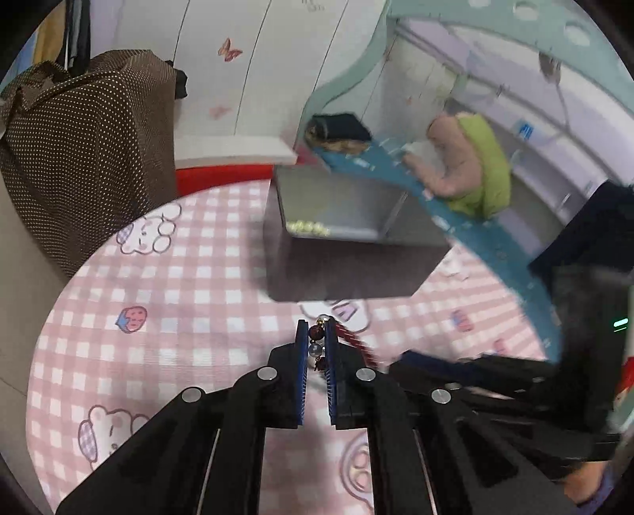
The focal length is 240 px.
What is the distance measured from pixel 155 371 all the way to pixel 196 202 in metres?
0.183

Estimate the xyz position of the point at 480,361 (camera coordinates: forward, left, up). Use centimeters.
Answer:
(13.3, -11.3, -6.7)

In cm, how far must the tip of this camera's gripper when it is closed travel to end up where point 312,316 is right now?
5.8

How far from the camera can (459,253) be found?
32.2 centimetres

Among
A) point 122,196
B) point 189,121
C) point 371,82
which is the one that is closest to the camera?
point 122,196

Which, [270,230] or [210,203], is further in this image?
[210,203]

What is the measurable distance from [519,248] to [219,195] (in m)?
1.796

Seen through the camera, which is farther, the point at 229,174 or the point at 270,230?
the point at 229,174

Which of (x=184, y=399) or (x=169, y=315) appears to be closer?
(x=184, y=399)

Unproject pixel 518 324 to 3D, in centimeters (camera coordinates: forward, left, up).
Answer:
(25.5, -28.3, -8.4)

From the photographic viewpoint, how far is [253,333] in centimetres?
16.4

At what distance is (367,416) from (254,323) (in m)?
0.121

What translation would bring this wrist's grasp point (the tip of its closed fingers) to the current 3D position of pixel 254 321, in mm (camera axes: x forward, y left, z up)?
(40, 46, -6)

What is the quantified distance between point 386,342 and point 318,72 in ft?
4.816

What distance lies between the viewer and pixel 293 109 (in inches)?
48.26

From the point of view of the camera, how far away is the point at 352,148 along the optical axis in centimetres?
124.8

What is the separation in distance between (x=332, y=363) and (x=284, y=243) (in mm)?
81

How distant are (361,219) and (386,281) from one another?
0.094m

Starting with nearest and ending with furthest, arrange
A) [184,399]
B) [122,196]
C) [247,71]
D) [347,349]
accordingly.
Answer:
[184,399] < [347,349] < [122,196] < [247,71]

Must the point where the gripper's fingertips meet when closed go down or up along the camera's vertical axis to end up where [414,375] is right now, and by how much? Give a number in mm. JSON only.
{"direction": "down", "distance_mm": 36}

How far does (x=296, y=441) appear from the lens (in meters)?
0.120

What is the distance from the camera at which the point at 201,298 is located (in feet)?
0.557

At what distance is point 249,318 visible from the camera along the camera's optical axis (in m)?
0.172

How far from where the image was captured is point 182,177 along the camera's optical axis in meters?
0.913

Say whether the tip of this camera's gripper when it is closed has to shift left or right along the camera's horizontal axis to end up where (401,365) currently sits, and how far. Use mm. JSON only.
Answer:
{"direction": "right", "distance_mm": 55}

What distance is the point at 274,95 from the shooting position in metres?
1.115

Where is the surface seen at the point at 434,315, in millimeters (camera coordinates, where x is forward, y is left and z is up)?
(223, -116, -51)
